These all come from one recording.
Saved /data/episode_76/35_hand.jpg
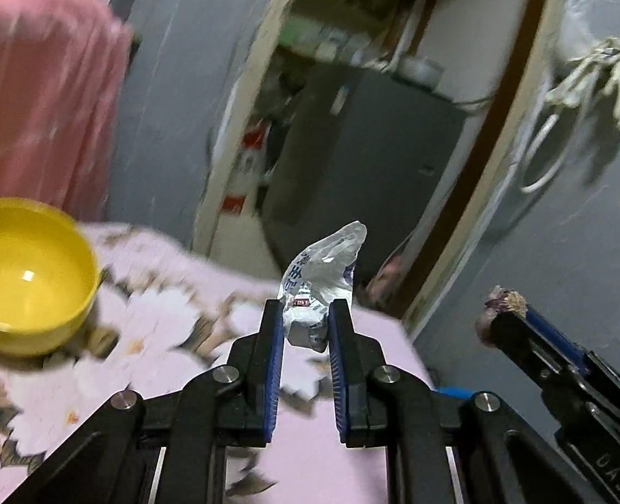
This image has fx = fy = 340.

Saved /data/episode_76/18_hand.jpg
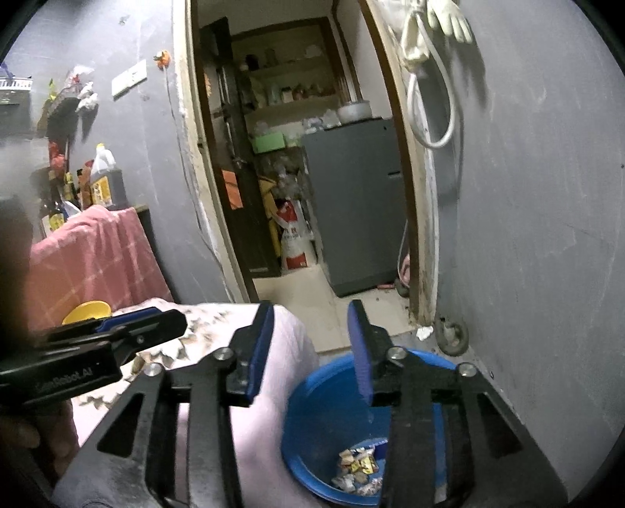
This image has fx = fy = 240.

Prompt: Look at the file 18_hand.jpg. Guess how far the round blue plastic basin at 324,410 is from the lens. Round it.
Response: 35 centimetres

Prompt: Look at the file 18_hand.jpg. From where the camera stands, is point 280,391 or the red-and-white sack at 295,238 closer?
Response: point 280,391

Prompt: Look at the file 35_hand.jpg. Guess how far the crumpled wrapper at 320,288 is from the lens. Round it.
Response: 13 centimetres

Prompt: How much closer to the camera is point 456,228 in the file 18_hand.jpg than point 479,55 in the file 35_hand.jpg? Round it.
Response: 35 centimetres

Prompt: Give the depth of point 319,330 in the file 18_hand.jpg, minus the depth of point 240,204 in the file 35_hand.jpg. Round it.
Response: -56 centimetres

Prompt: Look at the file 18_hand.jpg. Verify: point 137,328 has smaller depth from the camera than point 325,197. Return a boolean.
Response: true

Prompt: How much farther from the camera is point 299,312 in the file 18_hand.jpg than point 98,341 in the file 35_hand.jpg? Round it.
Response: 102 centimetres

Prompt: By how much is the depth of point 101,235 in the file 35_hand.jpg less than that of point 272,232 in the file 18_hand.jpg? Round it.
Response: 134 centimetres

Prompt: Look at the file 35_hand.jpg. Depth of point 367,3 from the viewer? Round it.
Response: 153 centimetres

